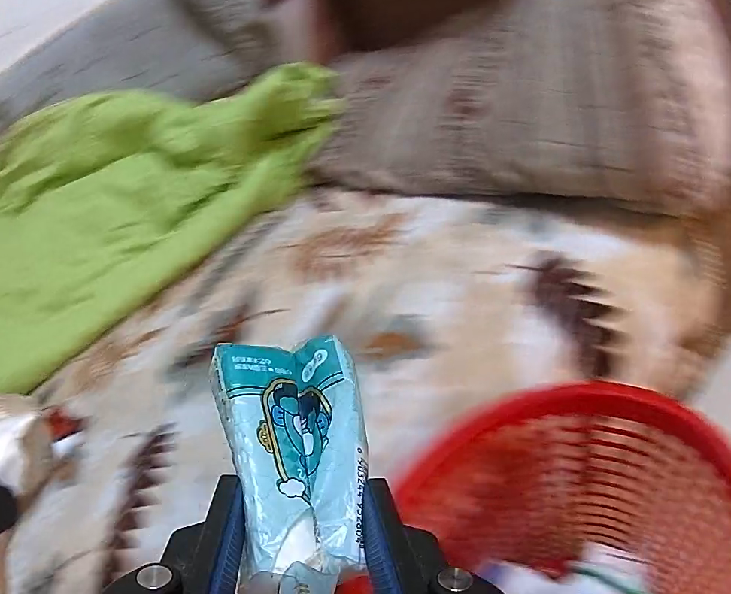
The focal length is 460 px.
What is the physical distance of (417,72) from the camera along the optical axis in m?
0.621

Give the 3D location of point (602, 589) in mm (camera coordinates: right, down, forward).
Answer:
(131, 142, 181)

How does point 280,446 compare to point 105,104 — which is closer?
point 280,446

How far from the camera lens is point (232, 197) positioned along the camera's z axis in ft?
2.322

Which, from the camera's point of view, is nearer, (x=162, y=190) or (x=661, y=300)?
(x=661, y=300)

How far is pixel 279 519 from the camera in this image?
0.343 feet

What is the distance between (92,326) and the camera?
2.081 feet

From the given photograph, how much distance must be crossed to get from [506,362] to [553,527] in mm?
114

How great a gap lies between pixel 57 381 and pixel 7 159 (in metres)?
0.569

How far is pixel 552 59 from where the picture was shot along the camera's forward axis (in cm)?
36.9

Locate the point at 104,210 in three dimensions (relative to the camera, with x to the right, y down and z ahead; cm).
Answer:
(-46.3, -17.3, 73.6)

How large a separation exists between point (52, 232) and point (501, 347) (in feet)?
2.620

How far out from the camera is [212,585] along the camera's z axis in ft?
0.235

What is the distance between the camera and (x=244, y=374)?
13.2 centimetres

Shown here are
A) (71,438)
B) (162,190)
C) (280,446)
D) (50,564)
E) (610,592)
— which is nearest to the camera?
(280,446)

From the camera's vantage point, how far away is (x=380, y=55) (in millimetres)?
781

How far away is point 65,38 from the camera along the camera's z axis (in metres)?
0.740

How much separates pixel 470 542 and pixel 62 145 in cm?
94.1

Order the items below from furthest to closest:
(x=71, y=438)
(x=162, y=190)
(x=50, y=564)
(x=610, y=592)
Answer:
(x=162, y=190) → (x=71, y=438) → (x=50, y=564) → (x=610, y=592)

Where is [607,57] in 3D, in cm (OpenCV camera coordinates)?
(20.6, -20.6, 31.1)

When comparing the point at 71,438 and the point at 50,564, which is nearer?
the point at 50,564

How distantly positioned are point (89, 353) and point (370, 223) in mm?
465

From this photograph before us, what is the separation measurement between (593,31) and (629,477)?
0.350 meters
